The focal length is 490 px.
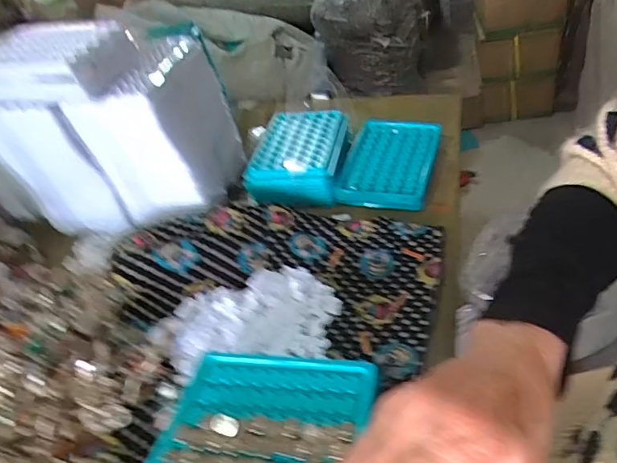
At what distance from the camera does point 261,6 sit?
6.678ft

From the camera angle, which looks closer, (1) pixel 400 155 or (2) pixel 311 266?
(2) pixel 311 266

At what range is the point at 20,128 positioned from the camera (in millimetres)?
500

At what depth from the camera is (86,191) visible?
54.4 centimetres

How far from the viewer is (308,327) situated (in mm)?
415

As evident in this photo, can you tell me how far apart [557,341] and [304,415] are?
0.563ft

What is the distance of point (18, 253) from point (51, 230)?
4.1 centimetres

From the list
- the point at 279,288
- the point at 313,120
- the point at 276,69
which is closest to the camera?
the point at 279,288

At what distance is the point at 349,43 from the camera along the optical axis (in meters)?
1.722

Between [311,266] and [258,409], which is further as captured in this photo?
[311,266]

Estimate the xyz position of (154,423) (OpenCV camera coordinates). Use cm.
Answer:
(-11.0, 14.2, 38.8)

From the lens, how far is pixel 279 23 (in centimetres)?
195.0

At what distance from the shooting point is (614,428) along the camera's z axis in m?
0.316

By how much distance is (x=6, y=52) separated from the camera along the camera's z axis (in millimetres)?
484

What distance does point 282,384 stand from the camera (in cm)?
35.2

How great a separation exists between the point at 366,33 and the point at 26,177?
1373mm

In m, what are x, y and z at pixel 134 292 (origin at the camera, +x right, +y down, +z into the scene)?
(-0.151, 0.053, 0.470)

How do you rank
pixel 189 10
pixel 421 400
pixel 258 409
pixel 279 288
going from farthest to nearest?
1. pixel 189 10
2. pixel 279 288
3. pixel 258 409
4. pixel 421 400

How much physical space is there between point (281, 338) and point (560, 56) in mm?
1916

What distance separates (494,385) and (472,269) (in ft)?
2.941

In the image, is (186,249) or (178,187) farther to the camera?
(178,187)

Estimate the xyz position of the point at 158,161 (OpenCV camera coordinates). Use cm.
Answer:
(-14.2, -6.9, 50.6)

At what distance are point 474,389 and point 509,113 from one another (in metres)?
1.900
